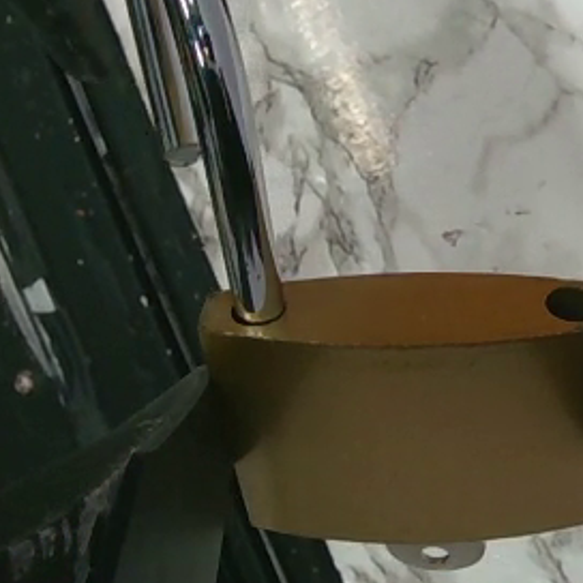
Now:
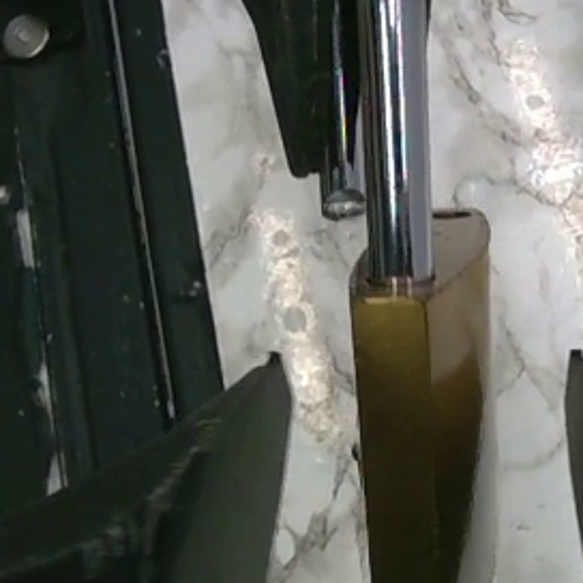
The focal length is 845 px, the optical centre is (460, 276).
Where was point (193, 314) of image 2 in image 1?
[92, 24]
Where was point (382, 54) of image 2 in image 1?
moved
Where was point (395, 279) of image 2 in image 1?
moved
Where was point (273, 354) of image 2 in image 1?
hidden
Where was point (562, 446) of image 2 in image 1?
[558, 107]
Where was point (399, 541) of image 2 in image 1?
moved
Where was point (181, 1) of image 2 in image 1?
out of view
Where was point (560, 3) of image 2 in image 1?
out of view
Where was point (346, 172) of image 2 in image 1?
moved
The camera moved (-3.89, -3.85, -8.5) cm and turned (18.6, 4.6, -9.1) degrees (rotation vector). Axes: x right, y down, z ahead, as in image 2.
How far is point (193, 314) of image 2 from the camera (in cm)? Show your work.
Same point in image 1: (92, 24)
Lens distortion: small
With the camera's turn undone = (92, 24) rotated by (-18.6, -4.6, 9.1) degrees = (53, 242)
Disparity in x = 53 − 193 = -140 px
Pixels from centre = 53 − 460 = -407 px
Depth = (focal length × move right − pixels from centre × move ahead) / disparity = (845 × (-3.89) − (-407) × (-8.5)) / (-140) = (-3287.05 − 3459.5) / (-140) = -6746.55 / (-140) = 48.2 cm
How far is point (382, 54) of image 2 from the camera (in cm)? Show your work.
Same point in image 1: it moved, so can't triangulate
Depth by eye ≈ 9.9 cm
